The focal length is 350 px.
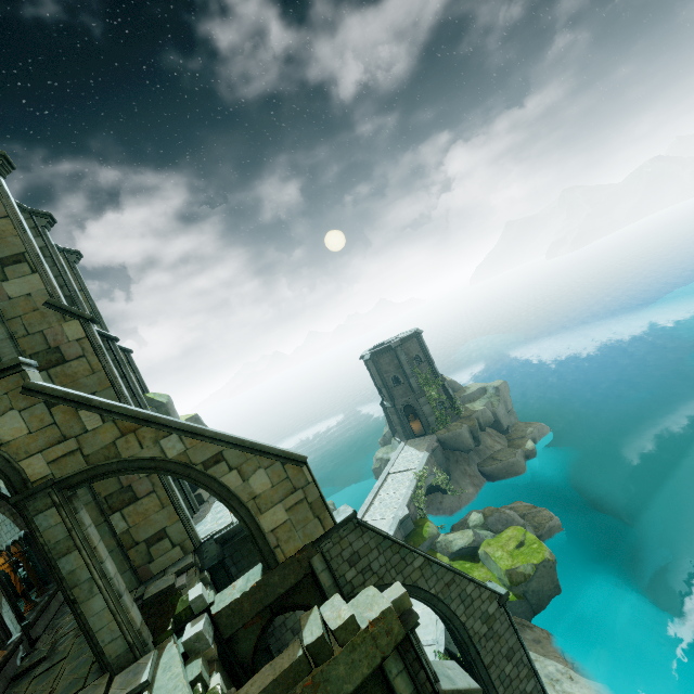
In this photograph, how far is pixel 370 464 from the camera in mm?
56781

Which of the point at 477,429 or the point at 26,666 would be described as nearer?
the point at 26,666

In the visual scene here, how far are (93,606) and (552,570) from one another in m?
20.1

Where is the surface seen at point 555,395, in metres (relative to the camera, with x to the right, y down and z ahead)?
(35.55, 8.22, 59.09)

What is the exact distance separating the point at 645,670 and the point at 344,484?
147ft

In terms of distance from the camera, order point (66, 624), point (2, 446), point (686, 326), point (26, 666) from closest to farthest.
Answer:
point (2, 446), point (26, 666), point (66, 624), point (686, 326)

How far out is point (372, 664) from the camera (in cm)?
638

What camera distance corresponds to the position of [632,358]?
5775 centimetres

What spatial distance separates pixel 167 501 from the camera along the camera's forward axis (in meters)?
12.6

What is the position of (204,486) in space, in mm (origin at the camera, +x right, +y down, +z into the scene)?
(-3891, 3802, 9469)

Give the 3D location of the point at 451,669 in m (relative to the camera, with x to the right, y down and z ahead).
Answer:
(2.33, 7.19, 7.74)

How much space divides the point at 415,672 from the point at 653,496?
122ft

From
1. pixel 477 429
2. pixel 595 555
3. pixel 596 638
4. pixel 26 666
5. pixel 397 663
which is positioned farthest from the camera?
pixel 477 429

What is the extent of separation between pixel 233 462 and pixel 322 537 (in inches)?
138

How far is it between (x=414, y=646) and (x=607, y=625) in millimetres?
17822

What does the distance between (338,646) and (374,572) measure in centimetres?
499

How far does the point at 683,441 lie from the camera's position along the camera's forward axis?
115 feet

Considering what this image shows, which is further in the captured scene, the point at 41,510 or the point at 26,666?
the point at 26,666

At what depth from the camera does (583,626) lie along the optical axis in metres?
17.8

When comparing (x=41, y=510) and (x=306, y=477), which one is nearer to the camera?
(x=41, y=510)

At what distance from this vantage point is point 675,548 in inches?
966

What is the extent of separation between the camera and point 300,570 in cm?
999

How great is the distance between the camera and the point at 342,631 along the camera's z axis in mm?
6273
